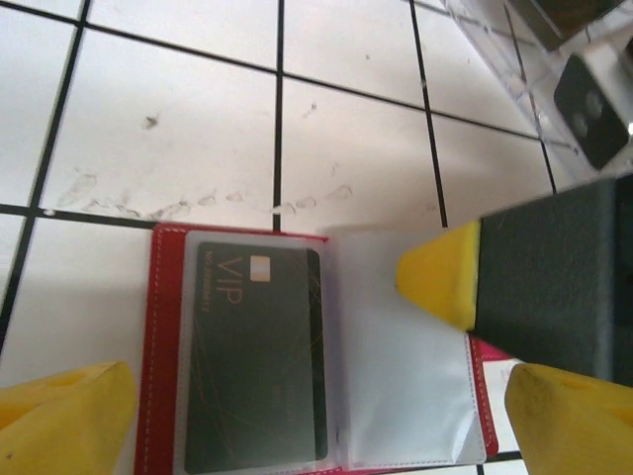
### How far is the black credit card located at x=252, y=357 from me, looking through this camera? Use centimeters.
15.7

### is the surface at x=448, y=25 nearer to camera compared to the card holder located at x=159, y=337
Nope

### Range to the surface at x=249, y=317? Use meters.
0.162

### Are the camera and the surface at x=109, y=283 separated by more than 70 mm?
Yep

